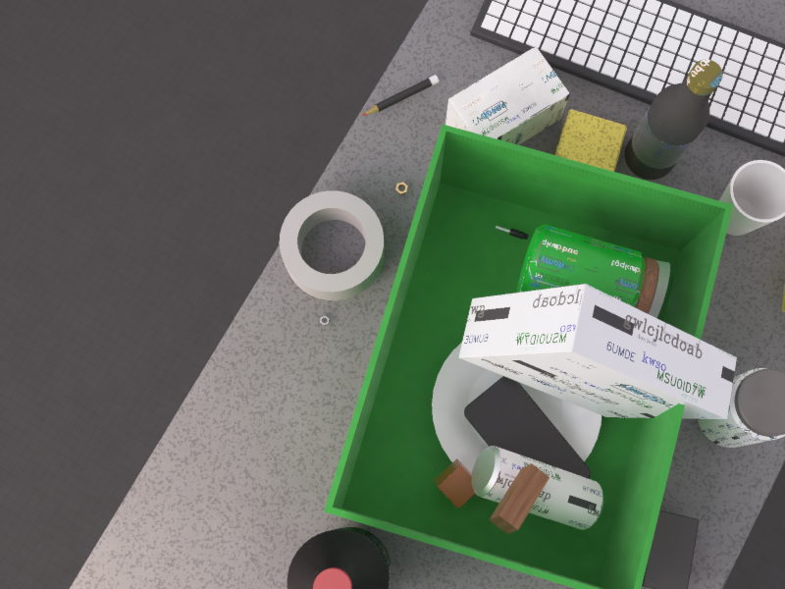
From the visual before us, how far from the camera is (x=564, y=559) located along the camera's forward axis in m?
1.124

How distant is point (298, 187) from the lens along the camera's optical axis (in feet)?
6.368

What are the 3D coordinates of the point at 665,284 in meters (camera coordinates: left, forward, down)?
(-0.291, 1.108, -0.011)

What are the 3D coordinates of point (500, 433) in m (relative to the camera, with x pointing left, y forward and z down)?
(-0.117, 1.119, 0.149)

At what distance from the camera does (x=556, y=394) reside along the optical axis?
1085 mm

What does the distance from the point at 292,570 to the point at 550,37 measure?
699 mm

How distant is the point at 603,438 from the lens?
1150mm

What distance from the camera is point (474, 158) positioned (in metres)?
1.102

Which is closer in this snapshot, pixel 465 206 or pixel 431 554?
pixel 431 554

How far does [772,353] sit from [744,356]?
0.032 m

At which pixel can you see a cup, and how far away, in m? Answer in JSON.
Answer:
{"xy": [755, 196], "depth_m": 1.189}

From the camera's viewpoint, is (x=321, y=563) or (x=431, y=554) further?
(x=431, y=554)

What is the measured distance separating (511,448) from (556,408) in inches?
2.99

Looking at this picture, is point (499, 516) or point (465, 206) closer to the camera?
point (499, 516)

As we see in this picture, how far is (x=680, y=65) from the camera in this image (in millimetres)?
1226

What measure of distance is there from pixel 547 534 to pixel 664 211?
14.51 inches

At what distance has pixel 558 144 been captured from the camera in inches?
46.62

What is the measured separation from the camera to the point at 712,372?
3.282 ft
